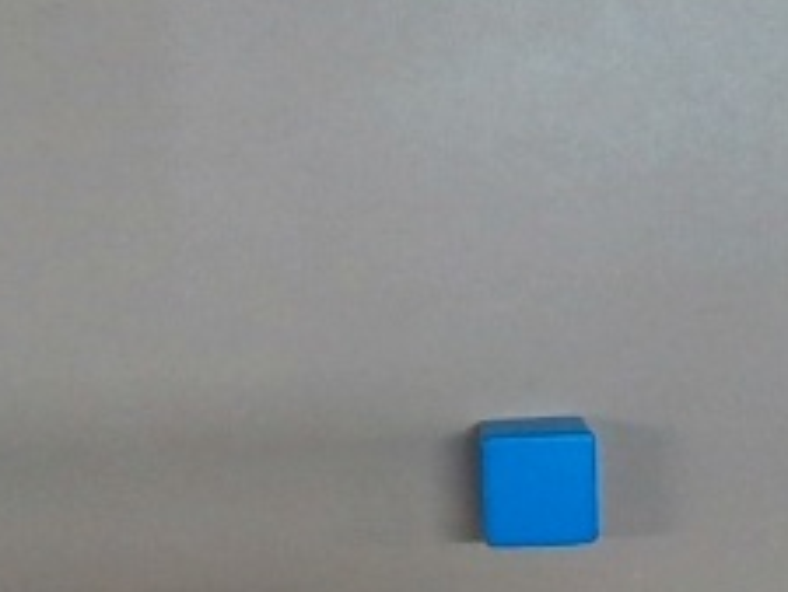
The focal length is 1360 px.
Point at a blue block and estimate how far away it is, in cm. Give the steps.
Pixel: (537, 464)
Edges: (537, 418), (537, 544)
Apparent span = 544 - 418 = 126 px
Real span ≈ 5.5 cm
Distance = focal length * real span / apparent span = 1360 * 5.5 / 126 = 59.4 cm
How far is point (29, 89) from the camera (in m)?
0.606
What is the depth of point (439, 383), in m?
0.627
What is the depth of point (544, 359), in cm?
62.4
